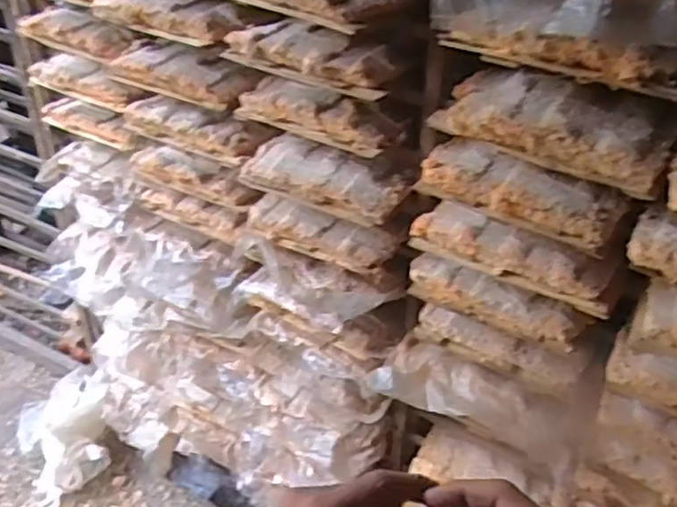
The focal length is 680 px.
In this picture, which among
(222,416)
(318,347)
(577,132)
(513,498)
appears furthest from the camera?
(222,416)

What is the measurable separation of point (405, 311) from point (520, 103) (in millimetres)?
401

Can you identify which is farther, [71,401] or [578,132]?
[71,401]

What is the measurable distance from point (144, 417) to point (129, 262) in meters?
0.481

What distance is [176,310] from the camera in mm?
1277

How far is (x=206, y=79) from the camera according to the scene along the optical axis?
3.218ft

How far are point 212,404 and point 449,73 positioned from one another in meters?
0.906

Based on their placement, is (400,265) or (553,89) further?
(400,265)

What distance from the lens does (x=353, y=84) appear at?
32.54 inches

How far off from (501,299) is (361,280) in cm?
20.5

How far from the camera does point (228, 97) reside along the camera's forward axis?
3.240ft

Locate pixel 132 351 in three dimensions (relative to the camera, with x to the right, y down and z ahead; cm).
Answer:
(-45.0, 21.4, 148.1)

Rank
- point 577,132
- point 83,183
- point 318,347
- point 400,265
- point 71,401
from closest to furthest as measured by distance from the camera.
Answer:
point 577,132, point 400,265, point 318,347, point 83,183, point 71,401

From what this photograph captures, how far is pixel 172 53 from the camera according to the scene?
3.451 ft

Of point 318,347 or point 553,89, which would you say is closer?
point 553,89

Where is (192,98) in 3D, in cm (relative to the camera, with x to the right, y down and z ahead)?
(-21.5, -22.9, 100.3)

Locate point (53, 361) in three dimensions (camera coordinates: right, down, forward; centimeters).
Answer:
(-83.6, 31.7, 198.1)

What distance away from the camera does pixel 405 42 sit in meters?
0.904

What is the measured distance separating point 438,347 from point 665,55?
19.10 inches

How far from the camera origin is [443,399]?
93.4cm

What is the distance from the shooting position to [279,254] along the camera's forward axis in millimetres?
1013

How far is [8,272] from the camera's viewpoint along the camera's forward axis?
2108mm

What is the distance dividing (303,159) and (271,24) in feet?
0.601
